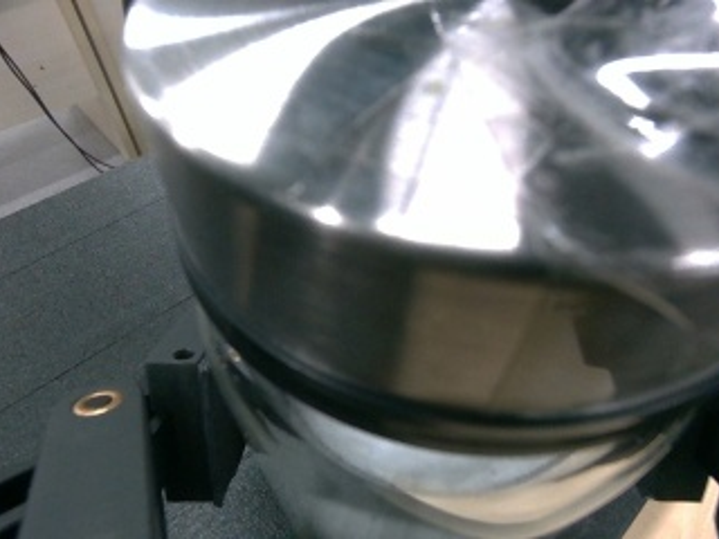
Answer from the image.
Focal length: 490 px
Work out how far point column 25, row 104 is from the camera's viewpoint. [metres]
approx. 1.314 metres

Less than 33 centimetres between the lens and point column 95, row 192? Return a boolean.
true

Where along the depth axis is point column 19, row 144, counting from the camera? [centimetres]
approx. 147.1 centimetres

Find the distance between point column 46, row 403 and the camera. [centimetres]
approx. 12.2 centimetres

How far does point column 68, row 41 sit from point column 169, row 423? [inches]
approx. 61.1 inches

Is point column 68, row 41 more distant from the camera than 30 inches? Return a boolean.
true

